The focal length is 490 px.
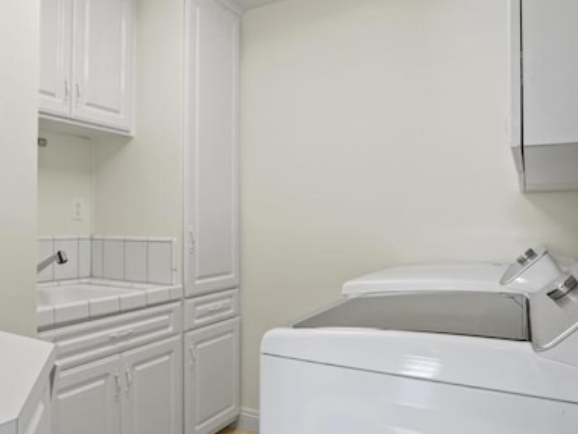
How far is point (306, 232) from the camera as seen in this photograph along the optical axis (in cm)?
276

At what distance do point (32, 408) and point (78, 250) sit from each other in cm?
195

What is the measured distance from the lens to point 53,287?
2381 millimetres

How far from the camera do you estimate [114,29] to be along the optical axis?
7.83 ft

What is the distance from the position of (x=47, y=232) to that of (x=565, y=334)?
2.28 meters

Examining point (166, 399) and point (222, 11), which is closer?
point (166, 399)

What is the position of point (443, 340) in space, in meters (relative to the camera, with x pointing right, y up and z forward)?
(0.30, -0.25, 1.04)

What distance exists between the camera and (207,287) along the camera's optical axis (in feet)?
8.50

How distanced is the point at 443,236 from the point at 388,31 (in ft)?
3.57

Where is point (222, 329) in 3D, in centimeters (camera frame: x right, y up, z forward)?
(-38, -63, 273)

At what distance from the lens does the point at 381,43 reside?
103 inches

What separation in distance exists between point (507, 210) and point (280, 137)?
3.96 ft

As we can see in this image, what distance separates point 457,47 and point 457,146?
1.56 ft

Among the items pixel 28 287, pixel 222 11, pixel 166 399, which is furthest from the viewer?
pixel 222 11

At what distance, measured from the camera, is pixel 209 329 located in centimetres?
261

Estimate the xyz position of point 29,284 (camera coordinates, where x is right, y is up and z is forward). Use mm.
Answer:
(-836, -217, 1480)

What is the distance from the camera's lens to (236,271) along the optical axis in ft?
9.36

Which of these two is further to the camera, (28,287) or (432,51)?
(432,51)

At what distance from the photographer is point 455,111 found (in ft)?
8.12

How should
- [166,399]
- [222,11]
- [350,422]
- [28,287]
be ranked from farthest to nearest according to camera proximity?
[222,11] → [166,399] → [28,287] → [350,422]

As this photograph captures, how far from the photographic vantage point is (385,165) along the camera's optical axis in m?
2.61

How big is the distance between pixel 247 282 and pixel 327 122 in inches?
40.5
